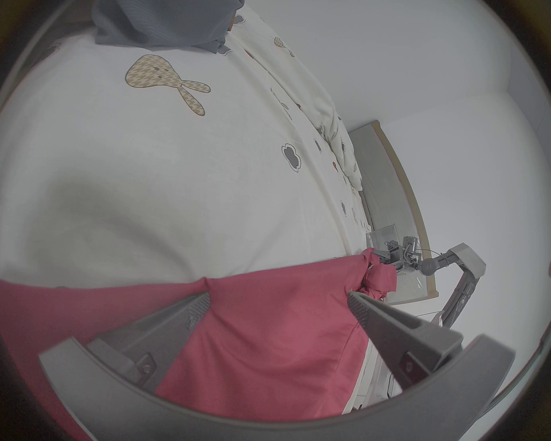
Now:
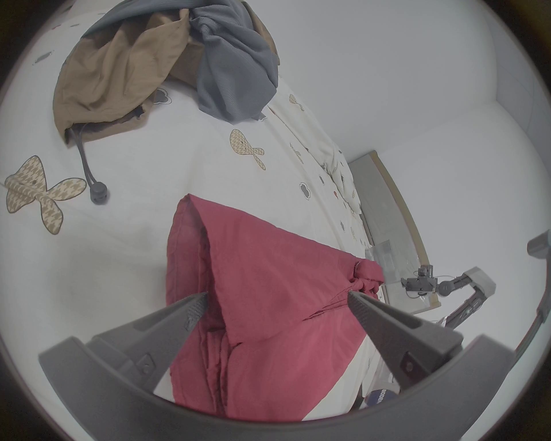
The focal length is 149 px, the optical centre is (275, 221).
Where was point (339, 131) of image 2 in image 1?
[338, 95]
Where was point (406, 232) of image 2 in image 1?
[408, 213]
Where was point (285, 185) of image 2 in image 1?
[251, 144]
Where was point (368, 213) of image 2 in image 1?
[367, 189]
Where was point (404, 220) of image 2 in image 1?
[407, 199]
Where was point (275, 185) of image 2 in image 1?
[224, 144]
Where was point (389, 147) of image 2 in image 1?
[393, 118]
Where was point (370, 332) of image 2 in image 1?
on the gripper
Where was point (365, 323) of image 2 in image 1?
on the gripper
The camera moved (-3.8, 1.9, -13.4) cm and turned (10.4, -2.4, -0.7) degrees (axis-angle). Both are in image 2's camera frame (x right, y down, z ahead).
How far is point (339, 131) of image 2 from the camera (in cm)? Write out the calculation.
In image 1: (338, 95)
Lens distortion: too large to triangulate
Depth ~ 108.8 cm
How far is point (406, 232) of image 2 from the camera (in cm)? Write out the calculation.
In image 1: (408, 213)
Lens distortion: too large to triangulate
Depth ~ 93.1 cm
